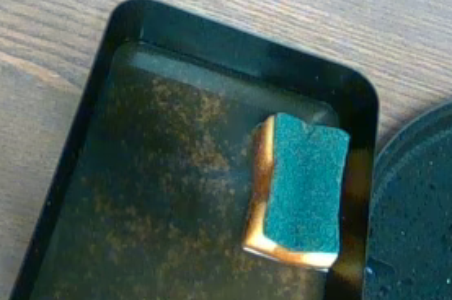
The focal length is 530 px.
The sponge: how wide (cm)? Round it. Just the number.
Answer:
5
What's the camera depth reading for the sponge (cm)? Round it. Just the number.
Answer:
34
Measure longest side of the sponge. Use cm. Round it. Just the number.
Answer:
9
